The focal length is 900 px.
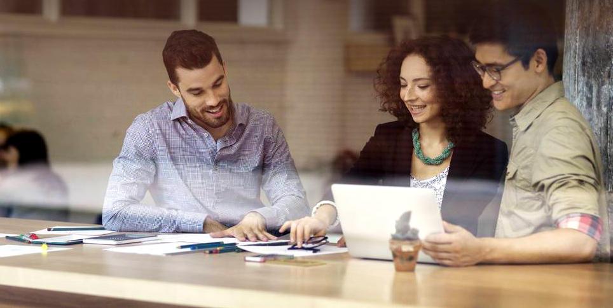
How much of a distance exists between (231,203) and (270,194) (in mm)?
174

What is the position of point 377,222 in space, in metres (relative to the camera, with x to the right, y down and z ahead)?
(0.17, 0.16, 2.16)

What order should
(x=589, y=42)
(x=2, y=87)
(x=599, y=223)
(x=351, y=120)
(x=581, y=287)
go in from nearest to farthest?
(x=581, y=287) < (x=599, y=223) < (x=589, y=42) < (x=351, y=120) < (x=2, y=87)

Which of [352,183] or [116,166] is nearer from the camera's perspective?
[352,183]

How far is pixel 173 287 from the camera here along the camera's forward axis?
74.0 inches

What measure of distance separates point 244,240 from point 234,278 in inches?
30.5

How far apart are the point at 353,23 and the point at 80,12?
1392mm

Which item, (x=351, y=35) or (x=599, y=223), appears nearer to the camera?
(x=599, y=223)

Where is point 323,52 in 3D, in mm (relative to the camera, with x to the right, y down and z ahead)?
(65, -378, 3342)

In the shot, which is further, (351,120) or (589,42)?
(351,120)

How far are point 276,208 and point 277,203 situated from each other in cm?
12

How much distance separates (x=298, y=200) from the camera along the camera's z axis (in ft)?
11.4

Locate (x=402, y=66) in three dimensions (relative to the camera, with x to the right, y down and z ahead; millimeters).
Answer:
(332, -303, 3111)

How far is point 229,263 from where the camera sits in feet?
7.21

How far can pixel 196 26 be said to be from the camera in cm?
370

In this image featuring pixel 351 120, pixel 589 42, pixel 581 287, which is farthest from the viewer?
pixel 351 120

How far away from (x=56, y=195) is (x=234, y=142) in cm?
120

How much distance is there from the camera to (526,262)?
2178 millimetres

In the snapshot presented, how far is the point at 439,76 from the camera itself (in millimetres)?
3020

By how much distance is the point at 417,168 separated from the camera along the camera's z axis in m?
3.01

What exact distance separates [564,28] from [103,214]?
2.02m

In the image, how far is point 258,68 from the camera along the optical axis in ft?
11.5

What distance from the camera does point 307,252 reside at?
240 centimetres
